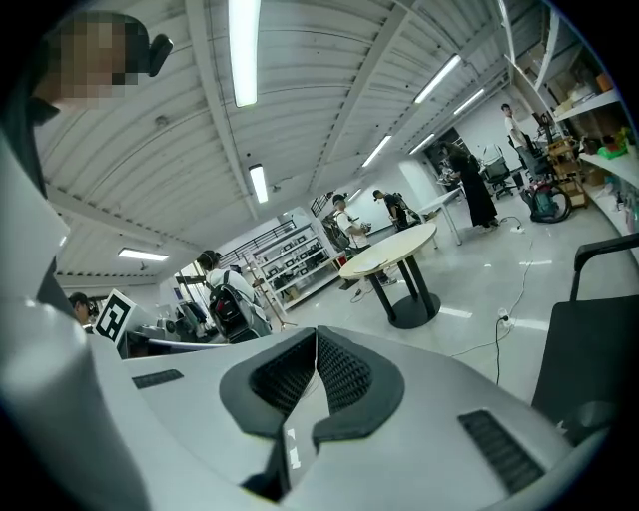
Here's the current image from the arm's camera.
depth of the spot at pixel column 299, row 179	384 cm
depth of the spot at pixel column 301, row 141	245 cm
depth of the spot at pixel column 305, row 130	221 cm
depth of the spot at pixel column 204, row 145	143 cm
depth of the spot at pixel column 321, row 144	284 cm
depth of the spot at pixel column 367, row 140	348 cm
